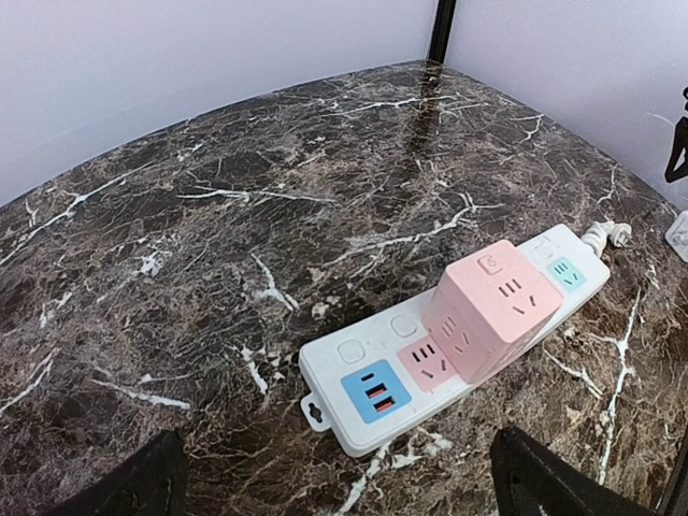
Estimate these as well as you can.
1. Tell me if point <277, 86> is farther away than point <180, 18>. (Y/N)
Y
2. Which is closer: point <90, 89>, point <386, 58>?
point <90, 89>
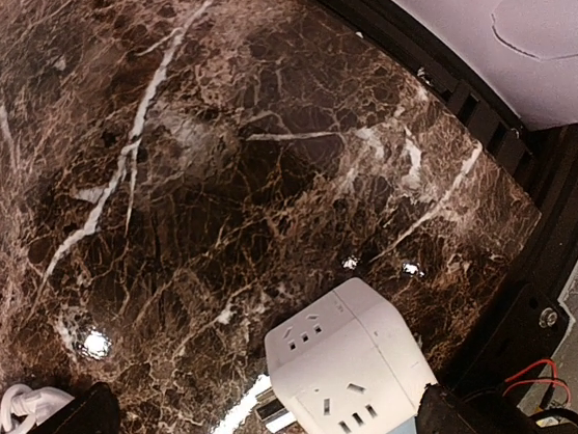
3. Tell me if point <327, 414> is farther away than point <79, 84>. (Y/N)
N
